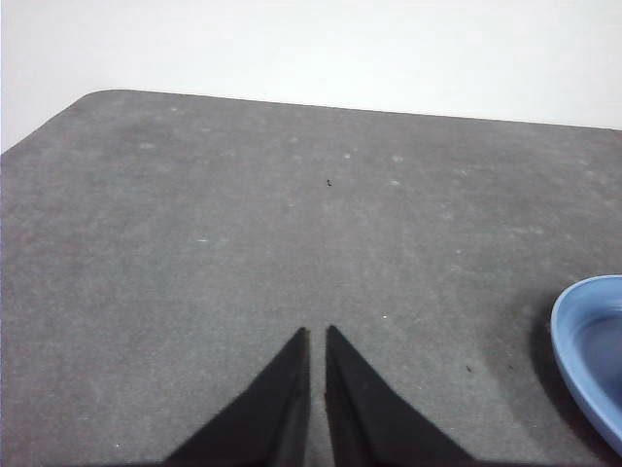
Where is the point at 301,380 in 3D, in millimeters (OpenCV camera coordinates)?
(-4, 32, 98)

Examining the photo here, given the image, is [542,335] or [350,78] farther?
[350,78]

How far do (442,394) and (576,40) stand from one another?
663 millimetres

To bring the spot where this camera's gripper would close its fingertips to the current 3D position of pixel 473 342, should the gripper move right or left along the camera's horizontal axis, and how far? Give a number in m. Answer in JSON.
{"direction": "right", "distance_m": 0.103}

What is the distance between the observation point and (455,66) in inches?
27.38

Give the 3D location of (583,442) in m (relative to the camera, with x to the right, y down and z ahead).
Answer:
(0.145, 0.114, 0.241)

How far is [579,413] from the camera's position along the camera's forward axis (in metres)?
0.257

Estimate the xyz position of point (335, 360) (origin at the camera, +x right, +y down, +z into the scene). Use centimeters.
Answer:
(0.4, 2.9, 10.0)

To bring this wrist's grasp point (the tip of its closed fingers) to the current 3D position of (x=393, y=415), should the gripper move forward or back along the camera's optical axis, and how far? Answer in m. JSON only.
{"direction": "back", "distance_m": 0.046}

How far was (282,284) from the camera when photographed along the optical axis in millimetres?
330

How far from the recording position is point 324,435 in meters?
0.229

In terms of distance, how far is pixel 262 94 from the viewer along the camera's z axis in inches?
27.81

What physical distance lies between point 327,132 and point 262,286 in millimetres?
350

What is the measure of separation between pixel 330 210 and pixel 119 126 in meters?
0.317

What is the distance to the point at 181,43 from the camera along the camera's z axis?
0.660 m

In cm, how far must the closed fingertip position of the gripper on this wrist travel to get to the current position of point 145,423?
15.3

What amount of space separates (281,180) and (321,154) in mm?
94

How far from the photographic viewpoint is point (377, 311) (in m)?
0.315

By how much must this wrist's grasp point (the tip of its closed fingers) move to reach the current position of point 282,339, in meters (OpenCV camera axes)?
(-0.024, 0.038, 0.161)

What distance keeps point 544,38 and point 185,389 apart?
0.715 meters

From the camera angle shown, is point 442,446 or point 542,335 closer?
point 442,446

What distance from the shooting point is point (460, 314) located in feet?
1.050

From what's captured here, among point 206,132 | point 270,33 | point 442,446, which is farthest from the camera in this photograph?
point 270,33

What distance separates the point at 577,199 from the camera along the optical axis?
0.509 metres

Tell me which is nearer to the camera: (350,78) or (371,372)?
(371,372)

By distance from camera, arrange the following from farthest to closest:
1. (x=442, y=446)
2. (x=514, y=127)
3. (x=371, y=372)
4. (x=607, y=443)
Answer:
(x=514, y=127) > (x=607, y=443) > (x=371, y=372) > (x=442, y=446)
